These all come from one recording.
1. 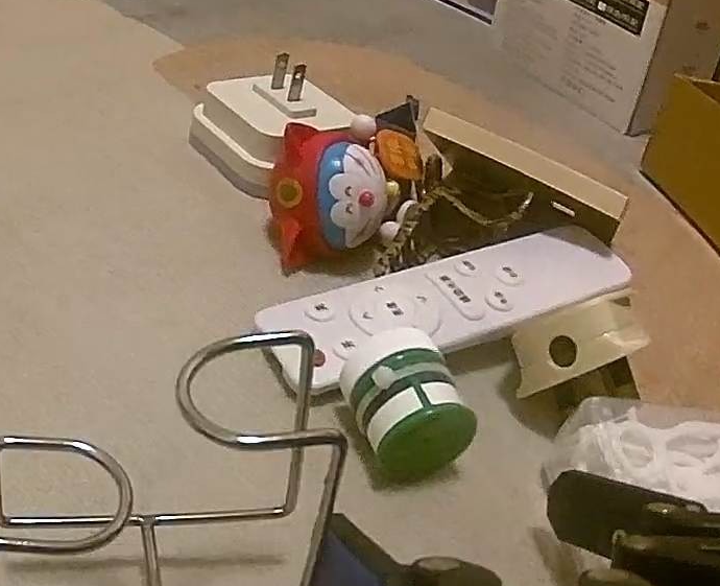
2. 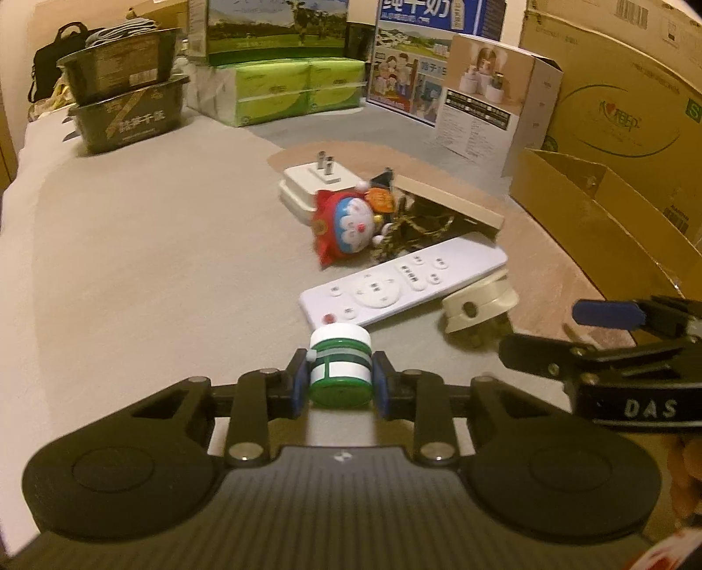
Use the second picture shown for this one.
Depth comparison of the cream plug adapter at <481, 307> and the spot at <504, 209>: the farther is the spot at <504, 209>.
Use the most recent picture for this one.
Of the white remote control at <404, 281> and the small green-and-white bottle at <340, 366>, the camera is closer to the small green-and-white bottle.
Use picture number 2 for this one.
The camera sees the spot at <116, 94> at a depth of 33.3 centimetres.
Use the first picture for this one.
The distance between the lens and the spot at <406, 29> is 55.8 centimetres.
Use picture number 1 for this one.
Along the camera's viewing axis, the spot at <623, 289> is 29.1 centimetres out.
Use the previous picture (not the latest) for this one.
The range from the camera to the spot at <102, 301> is 24.7 centimetres.
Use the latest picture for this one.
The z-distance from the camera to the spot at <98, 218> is 25.1 centimetres.
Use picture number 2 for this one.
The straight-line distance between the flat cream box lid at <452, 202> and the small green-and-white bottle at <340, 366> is 14.7 centimetres.
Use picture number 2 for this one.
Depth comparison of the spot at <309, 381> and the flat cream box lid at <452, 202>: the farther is the flat cream box lid at <452, 202>.
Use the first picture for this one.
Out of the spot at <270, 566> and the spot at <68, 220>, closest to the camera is the spot at <270, 566>.
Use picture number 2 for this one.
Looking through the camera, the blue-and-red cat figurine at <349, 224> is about 21.2 centimetres away.
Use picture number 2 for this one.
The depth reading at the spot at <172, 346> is 16.8 centimetres.
